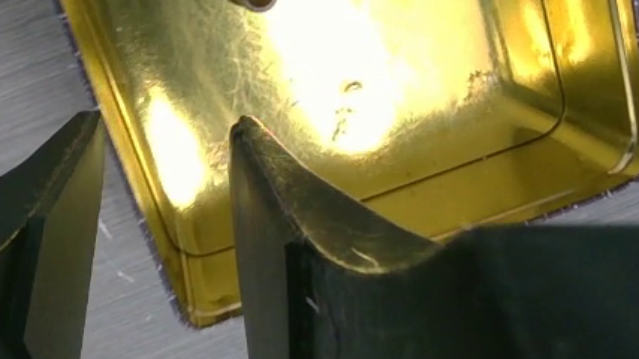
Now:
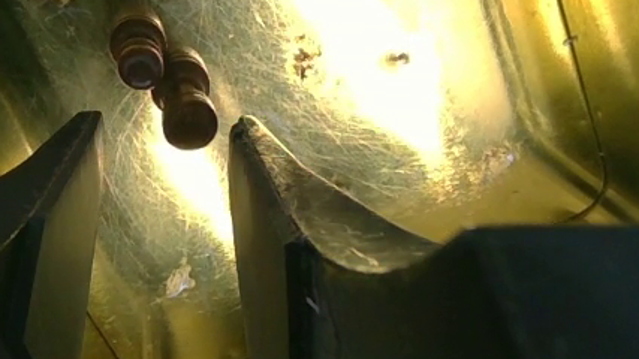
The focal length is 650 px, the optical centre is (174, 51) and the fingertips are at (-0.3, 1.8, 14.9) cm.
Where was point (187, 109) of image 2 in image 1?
out of view
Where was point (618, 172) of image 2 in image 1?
[574, 102]
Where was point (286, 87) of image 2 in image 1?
out of view
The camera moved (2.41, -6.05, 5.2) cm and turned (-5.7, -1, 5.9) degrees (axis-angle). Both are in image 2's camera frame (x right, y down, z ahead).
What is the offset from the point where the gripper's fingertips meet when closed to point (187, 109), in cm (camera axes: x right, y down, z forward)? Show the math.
In image 1: out of view, so can't triangulate
Estimated depth ≈ 15.5 cm
Right of the camera = (x - centre x) × depth / focal length = (187 - 174) × 15.5 / 650 = 0.3 cm
Down from the camera = (y - centre y) × depth / focal length = (109 - 51) × 15.5 / 650 = 1.4 cm
From the fingertips = (right, down, depth) - fingertips = (0.3, 1.4, 15.5) - (-0.3, 1.8, 14.9) = (0.6, -0.4, 0.6) cm
Would the fingertips close on that exact spot? maybe
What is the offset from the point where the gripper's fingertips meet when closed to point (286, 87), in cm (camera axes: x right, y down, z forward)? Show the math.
In image 1: out of view, so can't triangulate
Estimated depth ≈ 18.9 cm
Right of the camera = (x - centre x) × depth / focal length = (286 - 174) × 18.9 / 650 = 3.3 cm
Down from the camera = (y - centre y) × depth / focal length = (87 - 51) × 18.9 / 650 = 1.0 cm
From the fingertips = (right, down, depth) - fingertips = (3.3, 1.0, 18.9) - (-0.3, 1.8, 14.9) = (3.6, -0.8, 4.0) cm
Would the fingertips close on that exact spot? no
